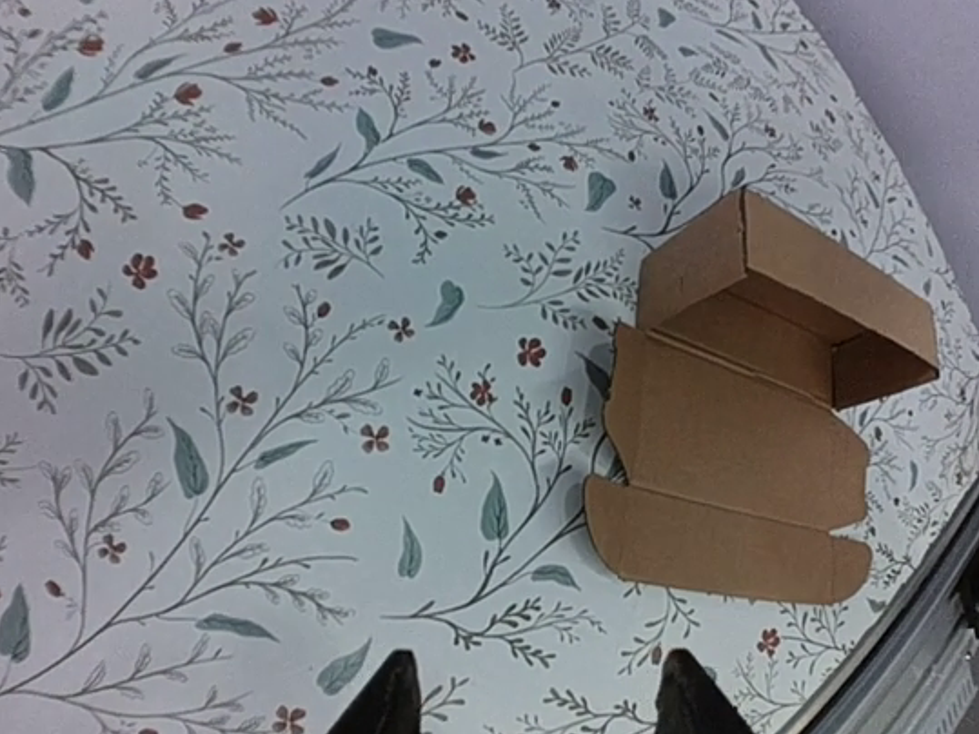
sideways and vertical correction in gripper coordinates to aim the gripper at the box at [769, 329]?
15.3cm to the right, 6.0cm down.

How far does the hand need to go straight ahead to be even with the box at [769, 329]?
30.8cm.

